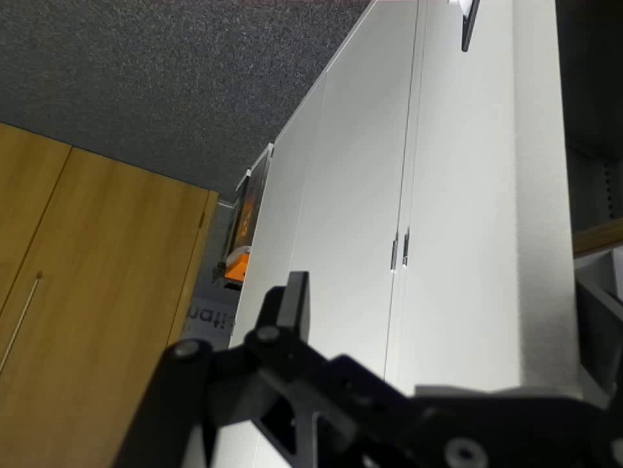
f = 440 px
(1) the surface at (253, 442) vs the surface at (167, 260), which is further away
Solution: the surface at (167, 260)
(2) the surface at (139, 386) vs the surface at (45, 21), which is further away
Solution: the surface at (139, 386)
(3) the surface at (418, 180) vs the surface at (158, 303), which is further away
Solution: the surface at (158, 303)
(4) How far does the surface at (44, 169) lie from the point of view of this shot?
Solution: 2.74 m
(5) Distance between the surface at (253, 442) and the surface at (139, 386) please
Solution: 1.54 m
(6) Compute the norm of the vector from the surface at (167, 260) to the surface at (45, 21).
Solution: 1.42 m
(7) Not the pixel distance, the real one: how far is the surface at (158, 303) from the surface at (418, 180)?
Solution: 2.28 m
